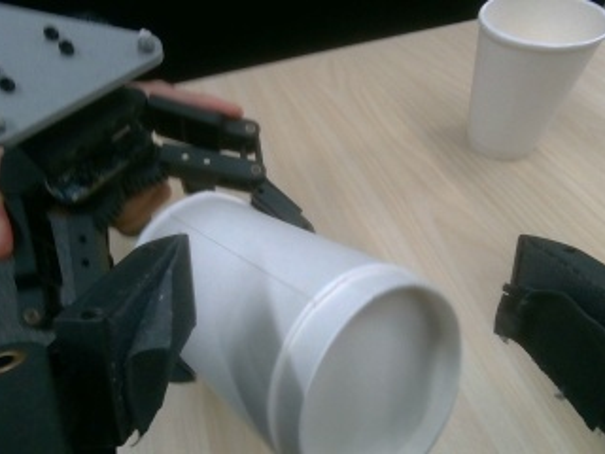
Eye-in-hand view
Input: Determine the distance from the surface at (x=267, y=398) to the surface at (x=180, y=313). Use cm.
Output: 4.3cm.
Input: Work out how far the surface at (x=203, y=167) is from the camera's viewpoint. Use cm.
Output: 18.6cm.
Input: Are the camera and the surface at (x=375, y=218) separated by more than 14cm? Reply YES or NO.
Output: YES.
